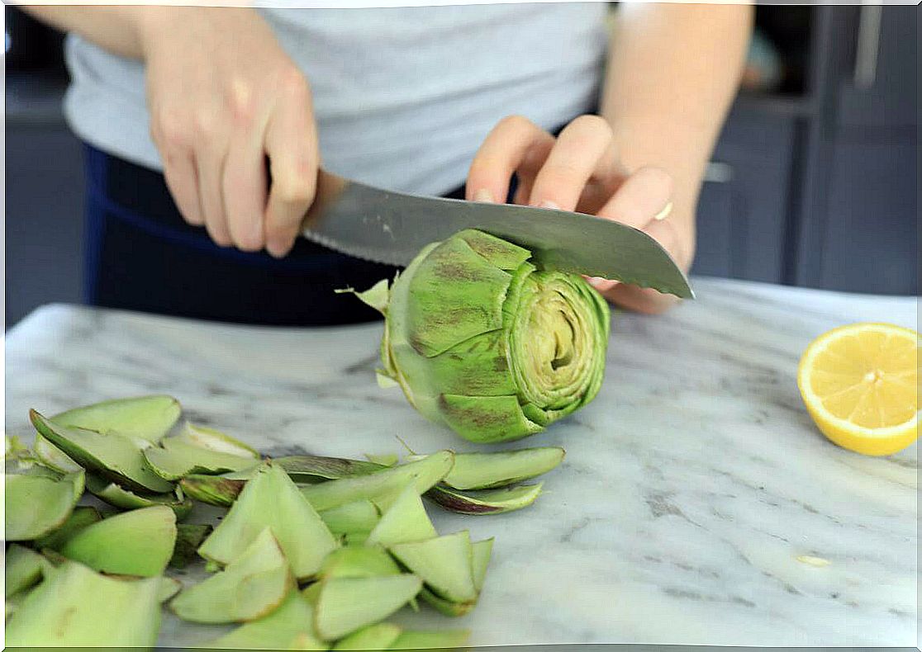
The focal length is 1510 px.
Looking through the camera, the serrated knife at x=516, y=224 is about 27.5 in away.
